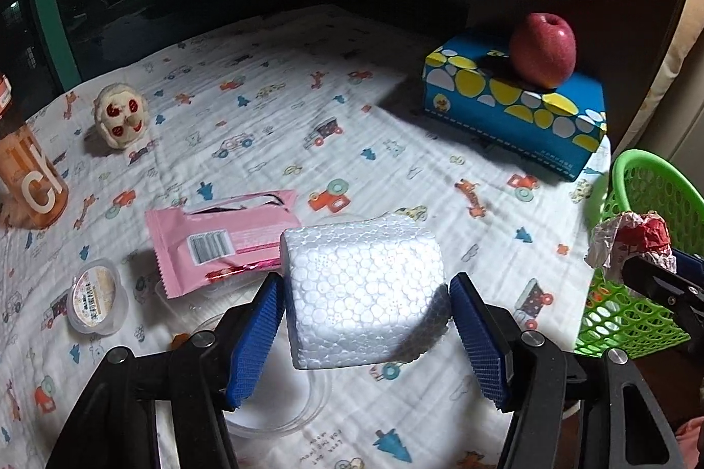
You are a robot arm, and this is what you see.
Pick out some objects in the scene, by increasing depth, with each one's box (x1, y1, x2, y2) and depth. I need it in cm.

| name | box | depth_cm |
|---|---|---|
| pink snack package | [145, 190, 301, 298] | 19.0 |
| clear plastic container | [155, 272, 267, 334] | 21.4 |
| red apple | [510, 13, 576, 89] | 25.7 |
| clear plastic container | [304, 212, 368, 227] | 28.5 |
| blue tissue box | [423, 31, 607, 180] | 28.6 |

